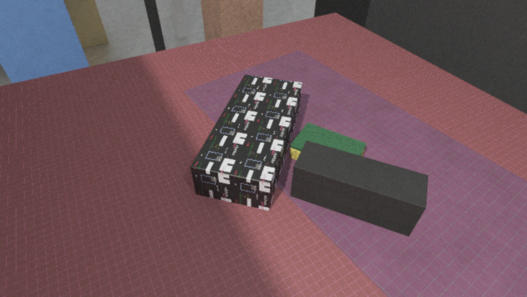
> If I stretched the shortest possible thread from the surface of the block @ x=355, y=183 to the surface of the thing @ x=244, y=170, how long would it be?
about 2.1 cm
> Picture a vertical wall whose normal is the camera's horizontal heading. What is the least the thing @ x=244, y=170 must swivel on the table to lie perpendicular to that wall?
about 14°
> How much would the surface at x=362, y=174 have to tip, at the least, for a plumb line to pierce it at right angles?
about 0°
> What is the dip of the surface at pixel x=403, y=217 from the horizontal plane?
about 90°
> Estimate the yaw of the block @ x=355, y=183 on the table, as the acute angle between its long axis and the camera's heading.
about 67°
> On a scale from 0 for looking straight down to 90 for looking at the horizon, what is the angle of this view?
about 47°
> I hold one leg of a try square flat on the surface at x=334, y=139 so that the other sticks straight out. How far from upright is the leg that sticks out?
about 0°
